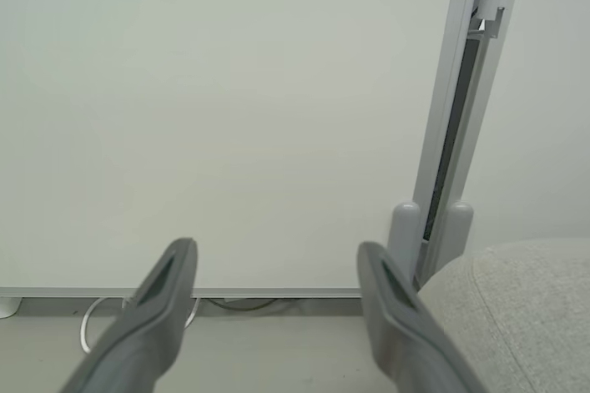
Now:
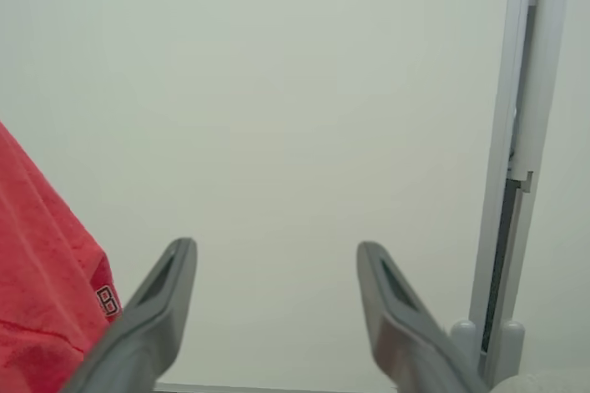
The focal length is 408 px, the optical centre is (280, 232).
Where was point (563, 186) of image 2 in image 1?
[538, 28]
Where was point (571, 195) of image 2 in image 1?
[545, 42]
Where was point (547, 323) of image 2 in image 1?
[499, 204]
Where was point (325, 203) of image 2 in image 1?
[239, 46]
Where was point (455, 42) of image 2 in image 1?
out of view
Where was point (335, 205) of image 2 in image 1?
[253, 50]
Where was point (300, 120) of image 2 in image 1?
out of view
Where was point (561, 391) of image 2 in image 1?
[534, 265]
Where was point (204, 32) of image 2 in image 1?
out of view
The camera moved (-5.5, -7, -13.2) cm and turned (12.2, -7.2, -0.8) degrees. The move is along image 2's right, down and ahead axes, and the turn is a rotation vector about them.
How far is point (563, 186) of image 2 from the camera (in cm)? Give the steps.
Match in image 1: (538, 28)
Lens distortion: too large to triangulate
Depth ≈ 61.3 cm
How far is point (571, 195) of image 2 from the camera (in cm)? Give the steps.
Match in image 1: (545, 42)
Lens distortion: too large to triangulate
Depth ≈ 61.6 cm
